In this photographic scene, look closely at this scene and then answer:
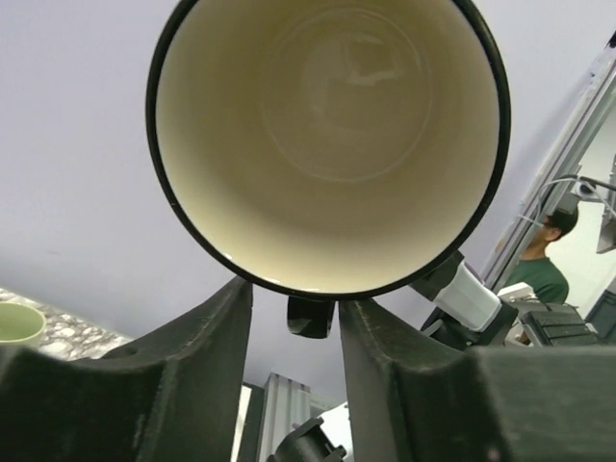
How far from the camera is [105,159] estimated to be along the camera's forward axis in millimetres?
675

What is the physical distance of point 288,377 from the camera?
791 millimetres

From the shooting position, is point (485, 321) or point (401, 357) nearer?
point (401, 357)

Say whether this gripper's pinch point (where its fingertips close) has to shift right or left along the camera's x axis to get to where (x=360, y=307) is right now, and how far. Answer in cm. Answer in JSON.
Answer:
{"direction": "right", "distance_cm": 2.0}

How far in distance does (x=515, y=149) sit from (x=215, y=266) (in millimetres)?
592

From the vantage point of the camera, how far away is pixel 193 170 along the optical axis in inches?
4.71

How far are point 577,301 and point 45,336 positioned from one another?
2673 mm

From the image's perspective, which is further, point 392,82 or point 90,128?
point 90,128

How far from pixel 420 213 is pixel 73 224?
0.748 meters

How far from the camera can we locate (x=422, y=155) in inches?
5.72

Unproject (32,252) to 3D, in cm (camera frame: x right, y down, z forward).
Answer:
(-53.1, 3.2, 71.1)

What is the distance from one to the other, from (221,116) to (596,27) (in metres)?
0.759

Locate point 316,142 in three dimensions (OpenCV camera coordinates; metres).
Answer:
(0.002, -0.039, 0.160)

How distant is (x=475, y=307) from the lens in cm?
45.9

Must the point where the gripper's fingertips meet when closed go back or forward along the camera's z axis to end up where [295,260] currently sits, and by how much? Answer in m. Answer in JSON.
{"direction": "back", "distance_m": 0.019}

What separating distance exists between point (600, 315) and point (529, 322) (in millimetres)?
2211

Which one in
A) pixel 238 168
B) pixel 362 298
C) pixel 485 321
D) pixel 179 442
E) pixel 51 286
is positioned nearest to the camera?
pixel 179 442

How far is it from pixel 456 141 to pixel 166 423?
0.112 meters

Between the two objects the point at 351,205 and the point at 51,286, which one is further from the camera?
the point at 51,286

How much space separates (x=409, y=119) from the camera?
0.150m

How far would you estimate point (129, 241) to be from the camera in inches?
27.96

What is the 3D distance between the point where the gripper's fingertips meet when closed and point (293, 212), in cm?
2.8

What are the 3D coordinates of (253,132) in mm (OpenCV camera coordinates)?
(-22, -41, 148)

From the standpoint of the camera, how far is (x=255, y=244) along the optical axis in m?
0.128

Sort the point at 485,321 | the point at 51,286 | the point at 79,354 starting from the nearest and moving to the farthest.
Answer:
the point at 485,321, the point at 79,354, the point at 51,286

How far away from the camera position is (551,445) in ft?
0.095

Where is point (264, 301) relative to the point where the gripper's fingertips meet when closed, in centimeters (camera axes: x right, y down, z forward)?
(-8.5, 11.1, 59.4)
